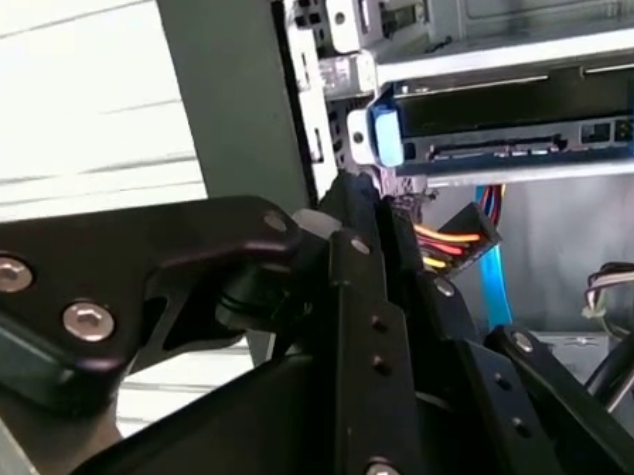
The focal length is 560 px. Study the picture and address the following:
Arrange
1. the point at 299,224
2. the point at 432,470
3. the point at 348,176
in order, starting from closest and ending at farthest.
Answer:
the point at 432,470 → the point at 299,224 → the point at 348,176

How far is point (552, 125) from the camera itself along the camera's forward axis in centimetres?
16.4

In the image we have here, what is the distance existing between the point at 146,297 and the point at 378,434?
41 mm

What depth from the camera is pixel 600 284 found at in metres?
0.279

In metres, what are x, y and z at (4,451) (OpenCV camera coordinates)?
(-0.037, 0.025, 0.065)

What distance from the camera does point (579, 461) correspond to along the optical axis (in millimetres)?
96

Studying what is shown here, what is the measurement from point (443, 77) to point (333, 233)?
77 mm

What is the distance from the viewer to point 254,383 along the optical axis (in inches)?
3.13

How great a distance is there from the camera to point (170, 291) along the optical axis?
3.63 inches

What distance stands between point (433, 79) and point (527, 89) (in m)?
0.027

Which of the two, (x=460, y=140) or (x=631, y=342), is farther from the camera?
(x=631, y=342)

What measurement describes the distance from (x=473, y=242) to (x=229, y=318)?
3.68 inches

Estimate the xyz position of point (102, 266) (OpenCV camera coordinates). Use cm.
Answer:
(-3.1, 0.4, 8.1)

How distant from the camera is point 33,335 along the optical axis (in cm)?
6.6

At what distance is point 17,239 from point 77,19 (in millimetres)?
350

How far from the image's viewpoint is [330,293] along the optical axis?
9.8cm

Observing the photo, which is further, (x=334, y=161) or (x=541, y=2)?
(x=541, y=2)

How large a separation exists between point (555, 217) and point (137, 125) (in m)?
0.280

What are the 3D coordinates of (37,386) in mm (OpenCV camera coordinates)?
(-34, 18, 67)

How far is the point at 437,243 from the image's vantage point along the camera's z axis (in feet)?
0.553

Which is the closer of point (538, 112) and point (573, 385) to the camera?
point (573, 385)

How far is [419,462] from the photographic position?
0.068 meters

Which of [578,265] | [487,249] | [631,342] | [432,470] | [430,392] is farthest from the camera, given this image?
[578,265]
